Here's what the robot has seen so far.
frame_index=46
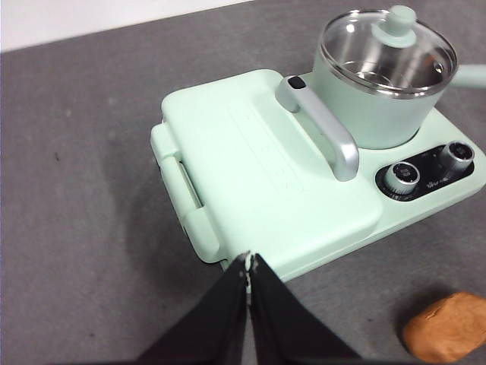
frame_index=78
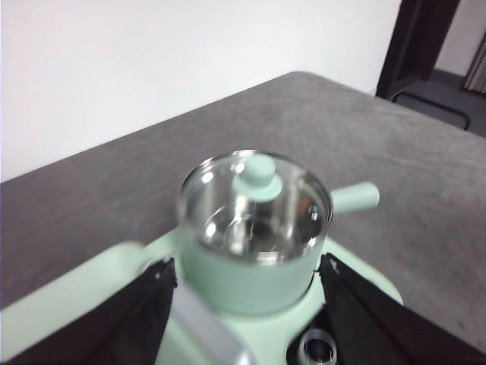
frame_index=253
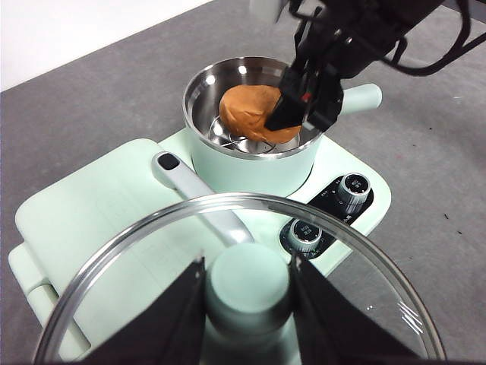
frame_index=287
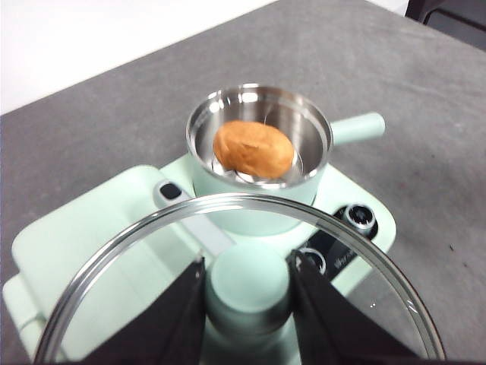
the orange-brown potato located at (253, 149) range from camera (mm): 362
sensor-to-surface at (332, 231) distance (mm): 175
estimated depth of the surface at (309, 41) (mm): 752
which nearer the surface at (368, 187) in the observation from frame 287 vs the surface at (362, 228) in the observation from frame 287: surface at (362, 228) in the observation from frame 287
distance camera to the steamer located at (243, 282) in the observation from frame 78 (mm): 310
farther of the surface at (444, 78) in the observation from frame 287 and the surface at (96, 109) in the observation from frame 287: surface at (444, 78) in the observation from frame 287
